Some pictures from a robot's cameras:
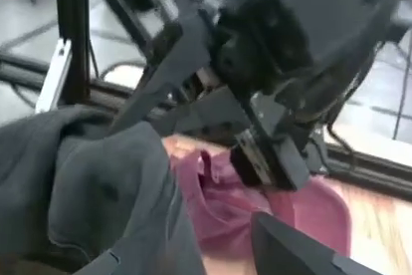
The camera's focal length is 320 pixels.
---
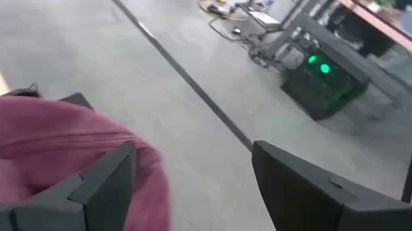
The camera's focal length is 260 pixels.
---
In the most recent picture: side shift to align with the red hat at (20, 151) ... 114 millimetres left
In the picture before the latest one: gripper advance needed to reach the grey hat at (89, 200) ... 38 millimetres
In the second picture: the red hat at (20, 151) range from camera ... 176 millimetres
